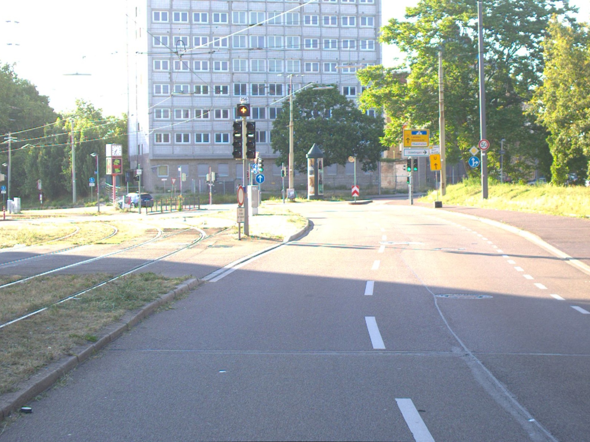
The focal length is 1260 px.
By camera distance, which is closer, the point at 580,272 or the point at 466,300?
the point at 466,300

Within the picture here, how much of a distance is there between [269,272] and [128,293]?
259 inches

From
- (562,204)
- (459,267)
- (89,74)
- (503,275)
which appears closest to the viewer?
(503,275)

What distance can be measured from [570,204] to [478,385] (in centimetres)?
4457

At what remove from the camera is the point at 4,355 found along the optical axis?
1148cm

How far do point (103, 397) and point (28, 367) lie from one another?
3.64 feet

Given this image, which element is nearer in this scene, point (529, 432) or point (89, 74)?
point (529, 432)

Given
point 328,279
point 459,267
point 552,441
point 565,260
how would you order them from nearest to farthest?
point 552,441
point 328,279
point 459,267
point 565,260

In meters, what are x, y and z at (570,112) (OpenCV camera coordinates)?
(15.54, -6.08, 71.32)

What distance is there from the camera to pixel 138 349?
12.9 metres

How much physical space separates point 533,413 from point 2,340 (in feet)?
18.2

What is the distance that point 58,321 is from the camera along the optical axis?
566 inches

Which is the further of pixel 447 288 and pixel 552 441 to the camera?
pixel 447 288

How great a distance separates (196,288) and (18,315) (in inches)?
177

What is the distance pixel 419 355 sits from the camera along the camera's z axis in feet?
41.8

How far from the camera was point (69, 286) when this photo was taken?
803 inches

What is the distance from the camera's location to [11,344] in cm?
1211

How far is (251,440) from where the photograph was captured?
8217mm

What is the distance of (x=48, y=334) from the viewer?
13.2m

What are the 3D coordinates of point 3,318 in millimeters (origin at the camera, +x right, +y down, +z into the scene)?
(-3448, 1142, 14969)

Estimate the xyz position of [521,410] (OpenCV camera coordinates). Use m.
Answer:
(1.72, 1.43, 9.62)

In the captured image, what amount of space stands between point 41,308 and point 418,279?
8.87 meters

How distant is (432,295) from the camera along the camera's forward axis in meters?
19.4
